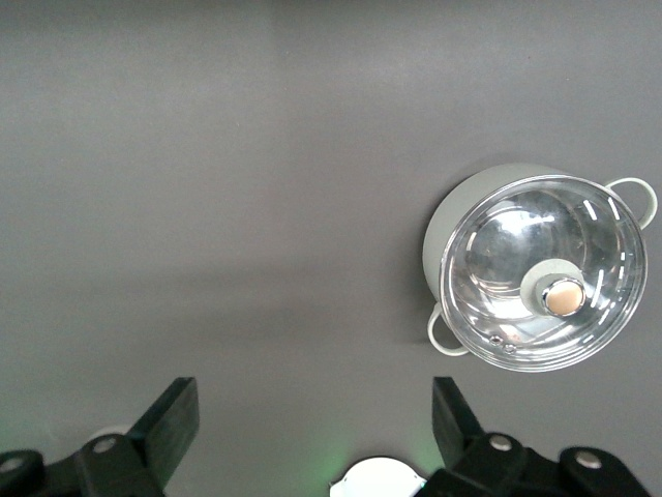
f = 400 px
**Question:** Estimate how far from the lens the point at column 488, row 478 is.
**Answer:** About 0.091 meters.

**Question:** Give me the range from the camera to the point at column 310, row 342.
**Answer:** Roughly 0.653 meters from the viewpoint.

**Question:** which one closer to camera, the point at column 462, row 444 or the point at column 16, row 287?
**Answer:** Closer: the point at column 462, row 444

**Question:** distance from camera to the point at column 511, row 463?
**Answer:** Somewhere near 0.097 meters.

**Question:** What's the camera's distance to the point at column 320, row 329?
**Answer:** That's 0.647 meters.

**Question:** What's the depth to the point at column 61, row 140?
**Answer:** Close to 0.582 meters.

